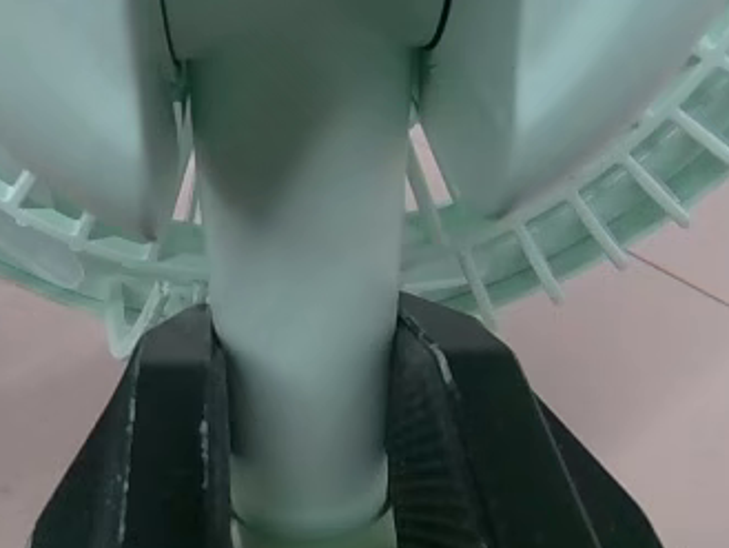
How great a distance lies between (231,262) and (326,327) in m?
0.010

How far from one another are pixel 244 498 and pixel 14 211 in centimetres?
4.0

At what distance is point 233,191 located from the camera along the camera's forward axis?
0.072m

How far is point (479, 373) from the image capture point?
73mm

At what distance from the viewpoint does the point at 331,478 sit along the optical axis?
0.293ft

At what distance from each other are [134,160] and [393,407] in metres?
0.040

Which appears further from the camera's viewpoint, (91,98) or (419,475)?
(419,475)

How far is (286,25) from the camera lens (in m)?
0.062

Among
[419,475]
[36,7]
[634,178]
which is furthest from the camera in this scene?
[634,178]

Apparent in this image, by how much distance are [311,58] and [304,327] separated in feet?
0.082

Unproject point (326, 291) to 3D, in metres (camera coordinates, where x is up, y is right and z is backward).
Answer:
(-0.002, -0.004, -0.077)

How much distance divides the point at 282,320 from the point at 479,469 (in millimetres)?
22

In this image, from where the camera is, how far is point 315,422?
0.278 feet

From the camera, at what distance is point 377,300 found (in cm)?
8.0

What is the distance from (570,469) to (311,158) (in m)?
0.031

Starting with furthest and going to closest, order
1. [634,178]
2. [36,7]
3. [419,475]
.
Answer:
1. [634,178]
2. [419,475]
3. [36,7]

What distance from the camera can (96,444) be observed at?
64mm

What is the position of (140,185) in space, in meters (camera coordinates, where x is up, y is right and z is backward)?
(0.006, -0.015, -0.058)

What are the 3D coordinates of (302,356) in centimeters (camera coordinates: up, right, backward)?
(-0.8, -0.6, -8.0)

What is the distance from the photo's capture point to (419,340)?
79 mm

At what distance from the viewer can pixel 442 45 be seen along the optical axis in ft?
0.217

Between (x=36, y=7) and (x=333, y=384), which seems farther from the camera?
(x=333, y=384)
